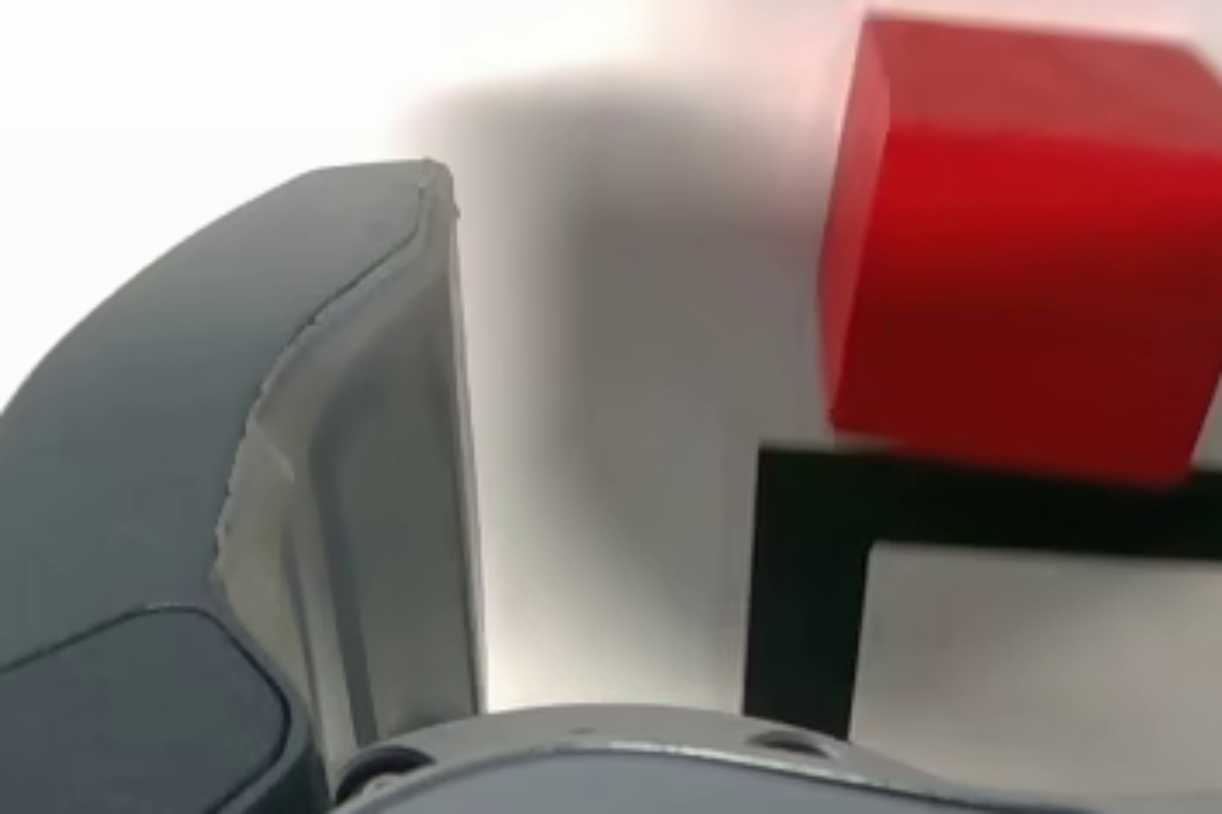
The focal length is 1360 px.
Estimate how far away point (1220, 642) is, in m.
0.21
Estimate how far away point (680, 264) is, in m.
0.20
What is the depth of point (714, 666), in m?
0.23
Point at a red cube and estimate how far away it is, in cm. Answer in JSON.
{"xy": [1057, 202], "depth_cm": 14.1}
